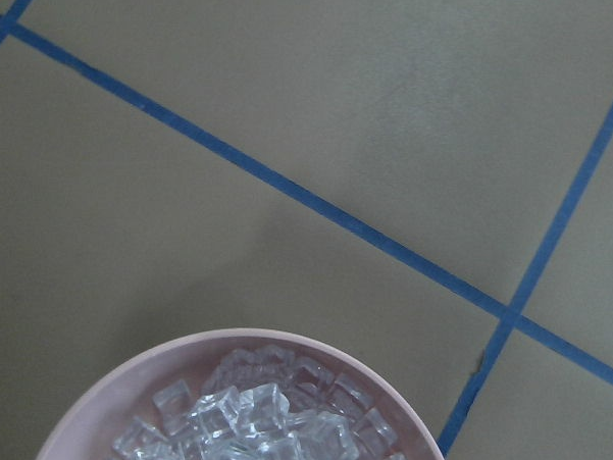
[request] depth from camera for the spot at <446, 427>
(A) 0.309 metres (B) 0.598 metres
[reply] (A) 0.309 metres
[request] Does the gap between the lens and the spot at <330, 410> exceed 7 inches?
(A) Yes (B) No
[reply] (A) Yes
